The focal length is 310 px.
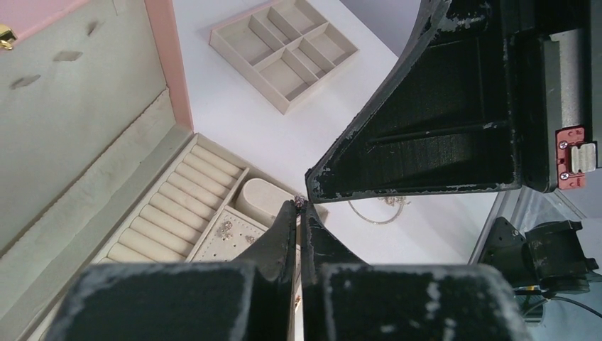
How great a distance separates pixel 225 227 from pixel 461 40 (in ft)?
0.82

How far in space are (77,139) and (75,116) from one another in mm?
18

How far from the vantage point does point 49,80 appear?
0.16 metres

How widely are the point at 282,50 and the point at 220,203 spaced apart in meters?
0.31

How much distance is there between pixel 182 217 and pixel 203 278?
0.28 metres

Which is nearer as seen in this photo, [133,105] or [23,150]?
[23,150]

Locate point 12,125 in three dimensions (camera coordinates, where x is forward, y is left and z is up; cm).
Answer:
(15.6, 14.9, 2.4)

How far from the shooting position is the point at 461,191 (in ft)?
0.37

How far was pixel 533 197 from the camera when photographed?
63.0 cm

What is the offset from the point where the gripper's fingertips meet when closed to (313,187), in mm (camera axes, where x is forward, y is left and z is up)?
(-15, -6, 11)

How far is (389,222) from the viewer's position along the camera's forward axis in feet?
1.53

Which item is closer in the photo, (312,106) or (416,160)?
(416,160)

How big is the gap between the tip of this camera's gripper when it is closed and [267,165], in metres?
0.28

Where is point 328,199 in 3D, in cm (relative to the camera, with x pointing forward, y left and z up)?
(13.4, -1.1, -1.2)

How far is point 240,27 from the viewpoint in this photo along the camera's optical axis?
50.3 centimetres

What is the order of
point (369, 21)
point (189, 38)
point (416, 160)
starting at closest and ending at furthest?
point (416, 160) < point (189, 38) < point (369, 21)

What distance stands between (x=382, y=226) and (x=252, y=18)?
400mm

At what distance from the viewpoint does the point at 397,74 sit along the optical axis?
0.12 m

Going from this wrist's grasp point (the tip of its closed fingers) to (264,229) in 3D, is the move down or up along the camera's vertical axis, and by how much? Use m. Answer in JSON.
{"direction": "down", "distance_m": 0.041}

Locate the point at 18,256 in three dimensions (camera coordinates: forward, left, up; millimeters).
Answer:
(196, 184, -55)

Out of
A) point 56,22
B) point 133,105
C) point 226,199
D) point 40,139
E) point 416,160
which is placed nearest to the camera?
point 416,160

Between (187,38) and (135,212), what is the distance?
1.025ft

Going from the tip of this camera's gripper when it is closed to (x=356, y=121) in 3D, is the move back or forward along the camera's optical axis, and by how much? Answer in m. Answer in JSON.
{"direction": "back", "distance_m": 0.024}

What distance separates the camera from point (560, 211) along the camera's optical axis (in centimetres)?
64.5

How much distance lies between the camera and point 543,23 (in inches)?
3.74

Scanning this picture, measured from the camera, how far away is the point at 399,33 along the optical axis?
0.68 m
